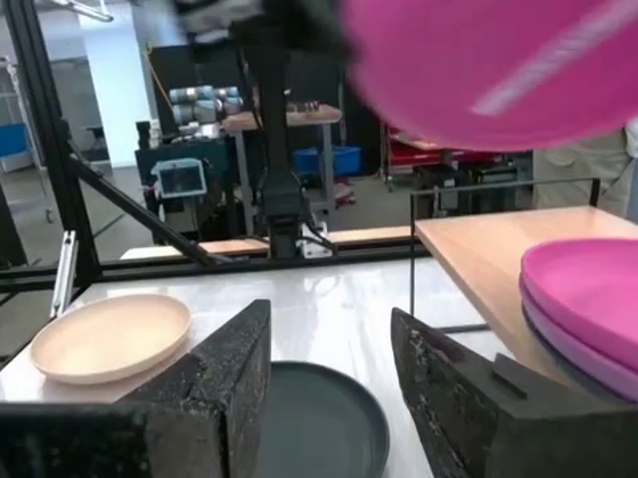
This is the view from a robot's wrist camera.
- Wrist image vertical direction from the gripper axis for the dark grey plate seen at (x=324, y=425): down
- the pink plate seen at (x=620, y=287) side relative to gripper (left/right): right
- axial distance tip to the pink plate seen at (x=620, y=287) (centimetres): 12.9
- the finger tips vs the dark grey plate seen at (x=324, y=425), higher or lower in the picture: higher
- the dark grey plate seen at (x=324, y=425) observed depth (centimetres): 37.8
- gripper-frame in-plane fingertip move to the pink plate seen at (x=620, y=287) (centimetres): right by 18.6, down by 5.7
